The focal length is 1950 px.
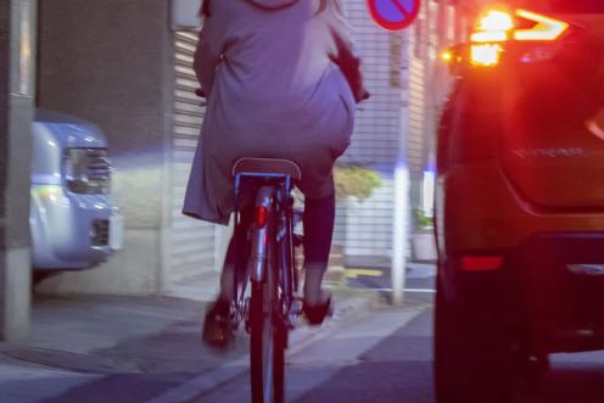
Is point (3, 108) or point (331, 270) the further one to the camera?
point (331, 270)

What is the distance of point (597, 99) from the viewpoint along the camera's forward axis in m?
5.68

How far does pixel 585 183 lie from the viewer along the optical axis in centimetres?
565

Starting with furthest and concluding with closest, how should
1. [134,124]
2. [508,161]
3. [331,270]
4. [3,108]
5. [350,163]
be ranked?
[350,163] > [331,270] > [134,124] > [3,108] > [508,161]

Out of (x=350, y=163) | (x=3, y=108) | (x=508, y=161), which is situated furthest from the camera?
(x=350, y=163)

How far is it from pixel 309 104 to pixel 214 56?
15.7 inches

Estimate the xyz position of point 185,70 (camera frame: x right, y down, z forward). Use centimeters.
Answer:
(-79, -90, 1340)

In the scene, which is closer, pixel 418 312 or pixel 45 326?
pixel 45 326

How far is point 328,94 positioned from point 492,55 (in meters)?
0.99

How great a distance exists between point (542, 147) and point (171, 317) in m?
5.75

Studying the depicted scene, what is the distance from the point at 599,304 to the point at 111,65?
24.1ft

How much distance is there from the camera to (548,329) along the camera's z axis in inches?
227

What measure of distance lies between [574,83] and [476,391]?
1.22 metres

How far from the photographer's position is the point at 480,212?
581 centimetres

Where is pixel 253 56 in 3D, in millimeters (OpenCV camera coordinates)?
(-164, -495, 6688)

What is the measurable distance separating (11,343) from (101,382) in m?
1.15

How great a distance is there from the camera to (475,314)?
5925mm

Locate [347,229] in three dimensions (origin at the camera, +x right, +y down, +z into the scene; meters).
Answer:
(0.49, 0.30, 20.76)

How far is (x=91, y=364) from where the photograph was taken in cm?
863

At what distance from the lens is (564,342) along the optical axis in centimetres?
596

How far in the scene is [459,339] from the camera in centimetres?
631

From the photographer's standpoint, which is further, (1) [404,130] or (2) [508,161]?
(1) [404,130]

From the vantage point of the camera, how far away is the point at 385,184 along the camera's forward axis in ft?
70.4
